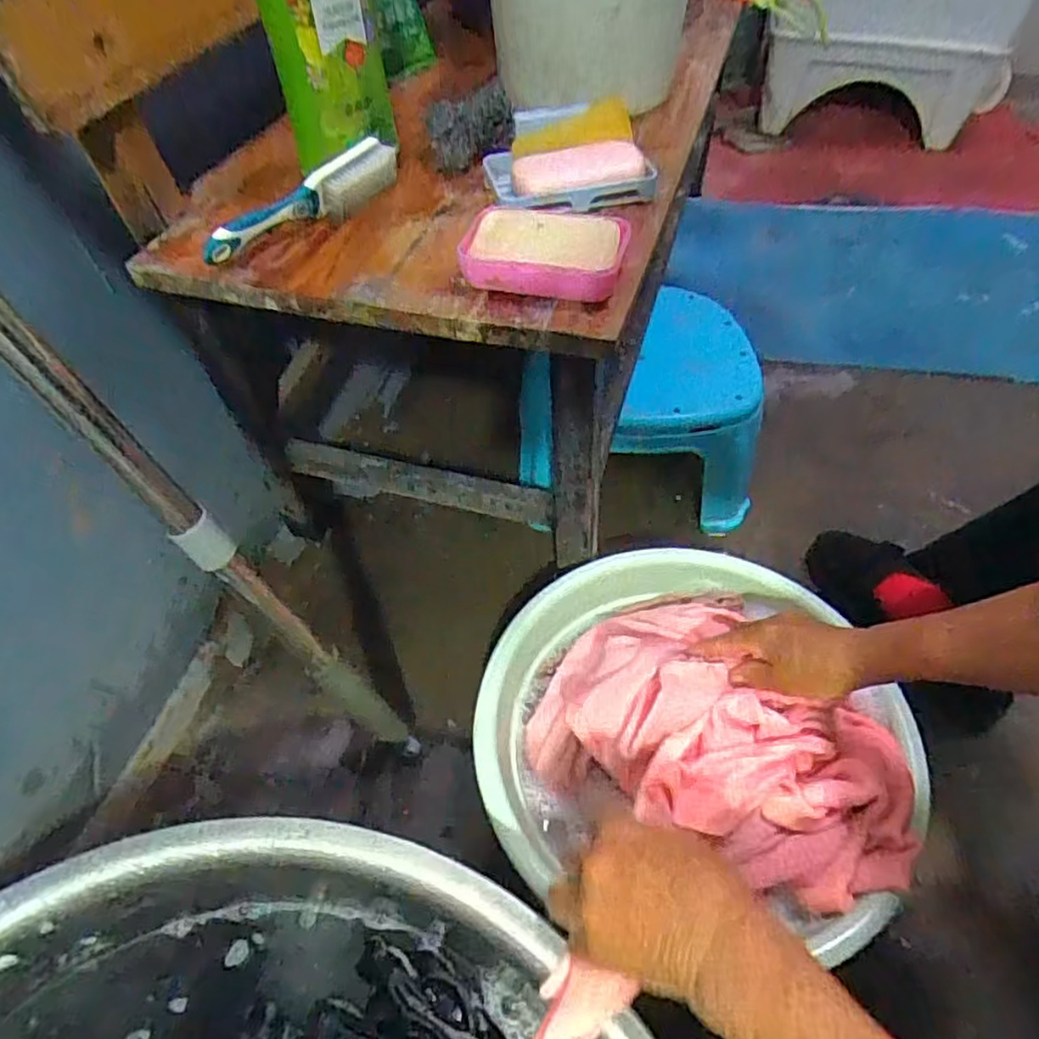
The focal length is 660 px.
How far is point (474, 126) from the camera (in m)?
0.542
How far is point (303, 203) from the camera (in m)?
0.481
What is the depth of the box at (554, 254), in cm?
45.4
